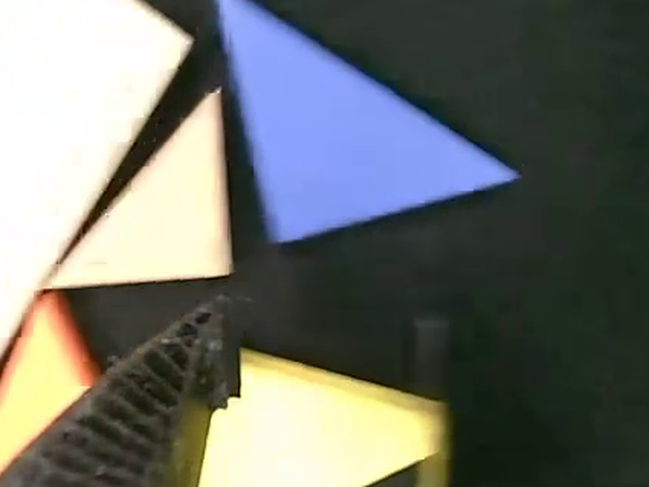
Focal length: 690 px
How distant is the yellow triangle at 303,446 from the tan triangle at 167,217?
Answer:
6.0 cm
Depth reading at the tan triangle at 167,217?
Answer:
13.2 cm
Compute the norm of the vector from the dark blue triangle at 333,133 to the spot at pixel 620,28.
Answer:
6.4 cm
What's the depth to the dark blue triangle at 333,133?
Answer:
13.1 cm
Of the two, the yellow triangle at 303,446 and the spot at pixel 220,324, which is closest to the camera?
Answer:
the spot at pixel 220,324
Say the depth of the spot at pixel 620,28.
Answer:
14.3 cm
